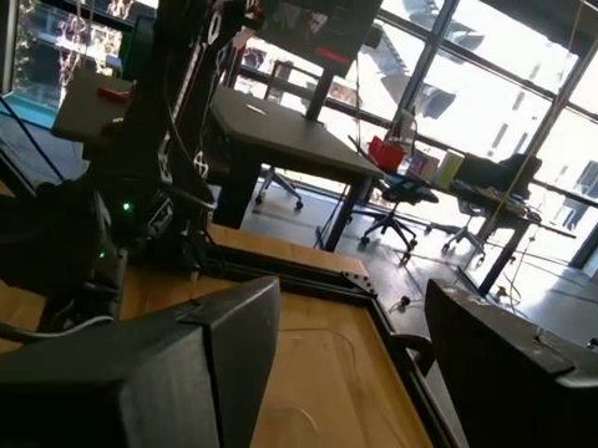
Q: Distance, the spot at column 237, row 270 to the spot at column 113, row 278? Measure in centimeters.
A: about 33.6 centimeters
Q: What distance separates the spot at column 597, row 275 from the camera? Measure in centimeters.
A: about 423.0 centimeters
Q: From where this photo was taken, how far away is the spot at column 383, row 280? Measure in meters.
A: about 2.682 meters
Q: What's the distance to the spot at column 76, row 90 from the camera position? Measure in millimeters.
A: about 1029 millimeters
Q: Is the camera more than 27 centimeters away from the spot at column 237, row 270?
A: yes
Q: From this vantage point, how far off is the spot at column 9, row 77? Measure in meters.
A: about 3.163 meters
